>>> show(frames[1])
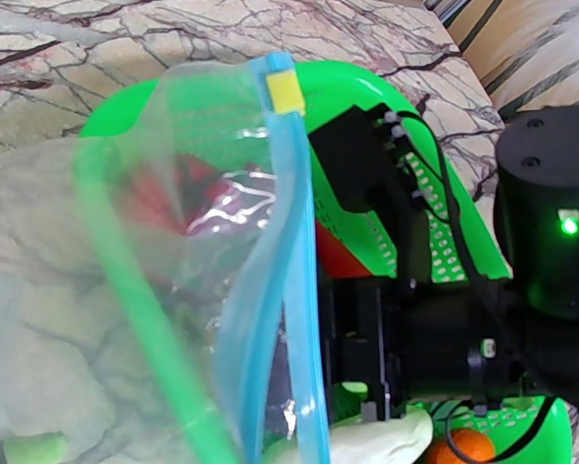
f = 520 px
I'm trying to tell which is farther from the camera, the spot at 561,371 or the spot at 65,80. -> spot at 65,80
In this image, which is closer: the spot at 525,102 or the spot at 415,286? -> spot at 415,286
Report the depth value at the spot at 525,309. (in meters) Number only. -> 0.191
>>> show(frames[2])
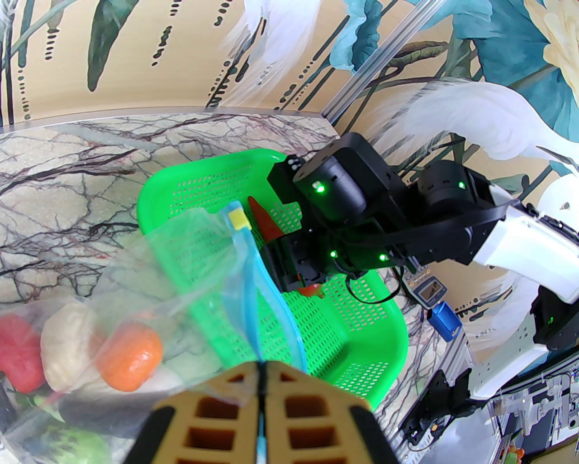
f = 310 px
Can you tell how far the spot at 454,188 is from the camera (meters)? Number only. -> 0.192
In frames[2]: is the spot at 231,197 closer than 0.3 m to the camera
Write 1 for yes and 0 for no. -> 0
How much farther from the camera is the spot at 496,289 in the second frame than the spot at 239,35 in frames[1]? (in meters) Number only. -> 0.113
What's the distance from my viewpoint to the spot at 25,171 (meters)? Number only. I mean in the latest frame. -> 0.315
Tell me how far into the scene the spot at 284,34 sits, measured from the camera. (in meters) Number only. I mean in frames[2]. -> 0.512
